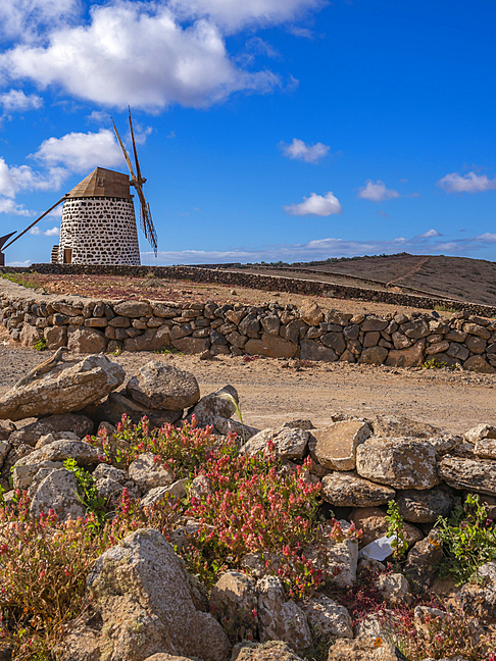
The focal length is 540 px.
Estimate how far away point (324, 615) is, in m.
3.355
